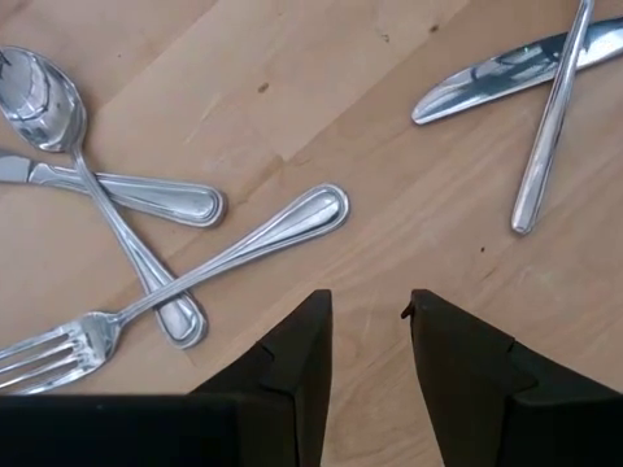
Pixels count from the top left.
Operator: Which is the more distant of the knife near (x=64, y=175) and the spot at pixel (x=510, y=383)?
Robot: the knife near (x=64, y=175)
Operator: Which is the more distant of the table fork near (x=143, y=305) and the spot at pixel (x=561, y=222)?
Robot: the table fork near (x=143, y=305)
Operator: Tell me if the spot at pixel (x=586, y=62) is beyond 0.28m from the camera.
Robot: nope
